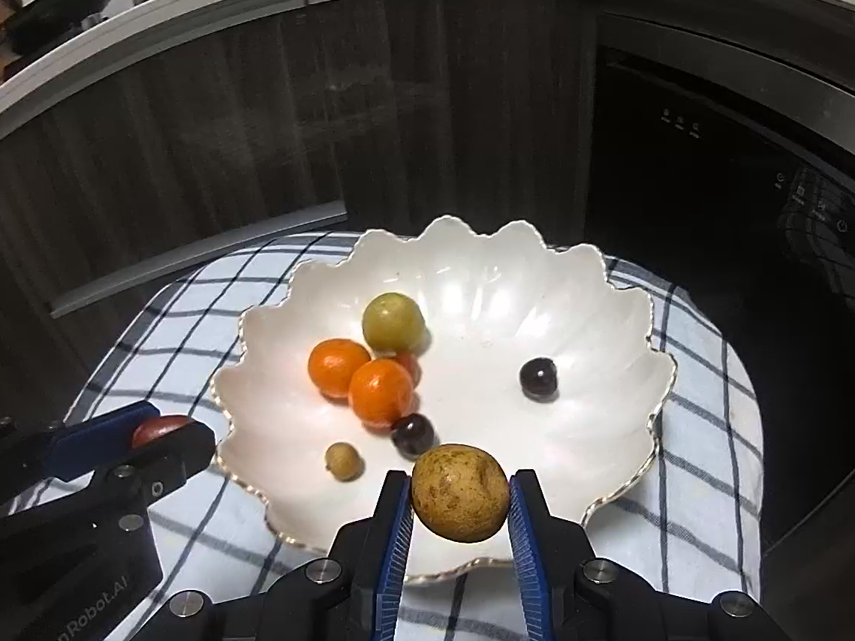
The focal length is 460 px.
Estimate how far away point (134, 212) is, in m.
0.55
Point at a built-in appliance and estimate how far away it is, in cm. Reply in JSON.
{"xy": [834, 240], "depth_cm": 30.5}
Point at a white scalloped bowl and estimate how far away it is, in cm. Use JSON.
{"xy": [500, 301], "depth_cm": 36.5}
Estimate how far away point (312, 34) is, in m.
0.48
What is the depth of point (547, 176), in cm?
73.7
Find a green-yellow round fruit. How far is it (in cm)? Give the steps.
Location: (392, 321)
Opposite edges: (362, 322), (423, 322)
Size in the image = 423 - 362 = 61 px
Real size: about 4.5 cm
Depth = focal length * real size / size in the image = 460 * 4.5 / 61 = 33.9 cm
